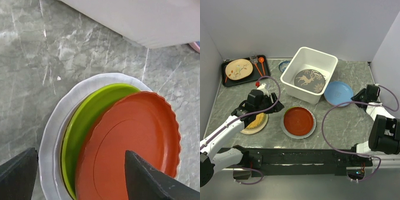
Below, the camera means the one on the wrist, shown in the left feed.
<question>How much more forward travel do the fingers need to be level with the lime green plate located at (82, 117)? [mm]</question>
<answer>73</answer>
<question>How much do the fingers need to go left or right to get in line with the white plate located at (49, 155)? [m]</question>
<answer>left 0.037</answer>
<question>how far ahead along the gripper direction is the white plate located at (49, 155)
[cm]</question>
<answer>5.1</answer>
